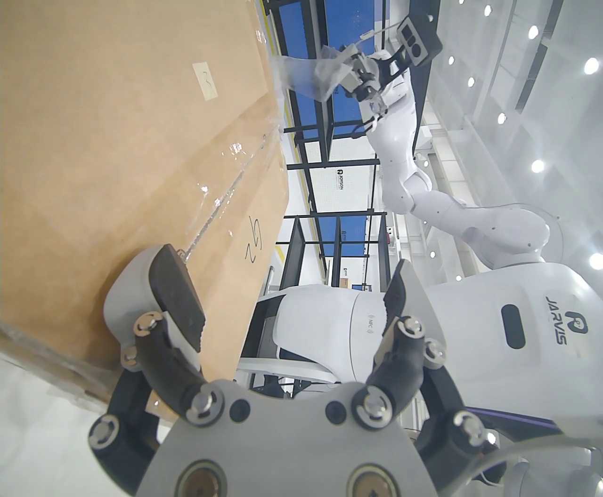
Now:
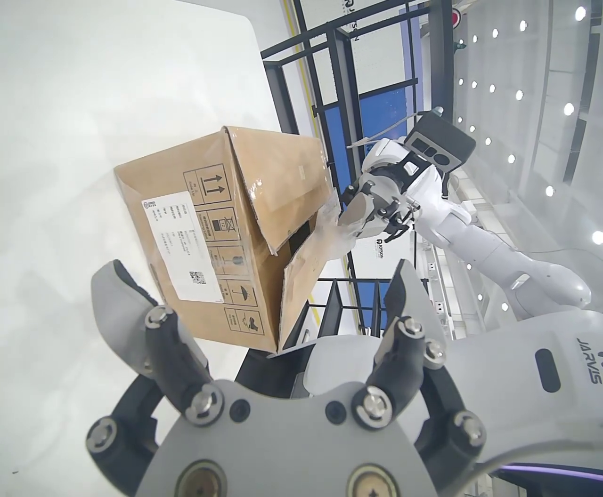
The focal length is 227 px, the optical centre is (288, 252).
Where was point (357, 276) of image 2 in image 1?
[318, 209]
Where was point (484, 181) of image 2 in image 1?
[443, 106]
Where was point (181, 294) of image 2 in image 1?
hidden
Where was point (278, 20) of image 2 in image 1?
out of view
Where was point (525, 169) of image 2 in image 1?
[482, 93]
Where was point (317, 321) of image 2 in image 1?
[281, 258]
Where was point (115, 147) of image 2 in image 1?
out of view
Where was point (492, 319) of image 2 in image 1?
[433, 240]
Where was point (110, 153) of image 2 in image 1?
out of view
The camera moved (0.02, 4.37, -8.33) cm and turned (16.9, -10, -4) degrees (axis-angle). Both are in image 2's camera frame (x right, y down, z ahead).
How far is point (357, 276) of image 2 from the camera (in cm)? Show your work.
In image 1: (318, 209)
Lens distortion: small
Corrected for the turn = (318, 209) rotated by (-16.9, 10, 4) degrees = (360, 280)
Parallax in y = 280 − 276 = 4 px, too small to triangulate
Depth by eye ≈ 380.3 cm
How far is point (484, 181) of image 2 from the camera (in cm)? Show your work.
In image 1: (443, 106)
Lens distortion: too large to triangulate
Depth by eye ≈ 440.7 cm
